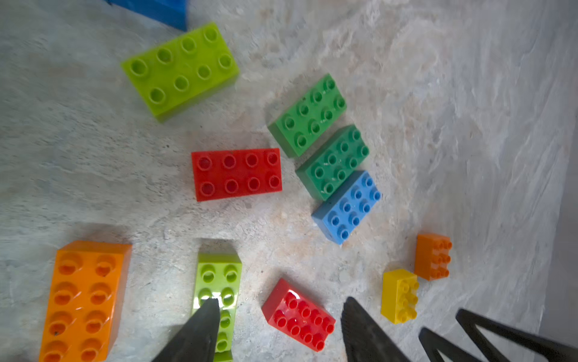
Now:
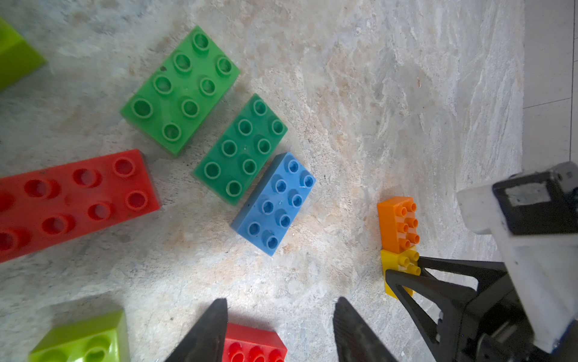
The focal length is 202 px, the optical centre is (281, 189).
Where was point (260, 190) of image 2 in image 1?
[341, 194]
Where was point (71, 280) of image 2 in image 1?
[215, 225]
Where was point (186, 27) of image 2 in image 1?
[314, 69]
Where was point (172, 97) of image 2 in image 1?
[306, 118]
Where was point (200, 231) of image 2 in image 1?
[292, 213]
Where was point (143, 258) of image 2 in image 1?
[255, 222]
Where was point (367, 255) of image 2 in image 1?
[401, 269]
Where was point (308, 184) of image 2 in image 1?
[376, 197]
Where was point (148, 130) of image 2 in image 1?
[288, 137]
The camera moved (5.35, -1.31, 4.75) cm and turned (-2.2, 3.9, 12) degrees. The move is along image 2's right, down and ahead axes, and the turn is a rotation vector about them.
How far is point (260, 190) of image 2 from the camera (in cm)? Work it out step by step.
Match in image 1: (341, 194)
Lens distortion: small
Without the rotation = (341, 194) rotated by (2.2, -3.9, -12) degrees = (325, 175)
Shift in x = 325 - 260 = 65 px
Pixels from centre = 325 - 281 = 44 px
Depth = (focal length × move right - pixels from centre × move ahead) / shift = (202 × 5.35 - 44 × 4.75) / 65 = (1080.7 - 209) / 65 = 871.7 / 65 = 13.4 cm
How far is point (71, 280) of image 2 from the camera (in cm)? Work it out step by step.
Match in image 1: (215, 225)
Lens distortion: small, but non-square pixels can throw off triangulation
Depth by eye ≈ 10.4 cm
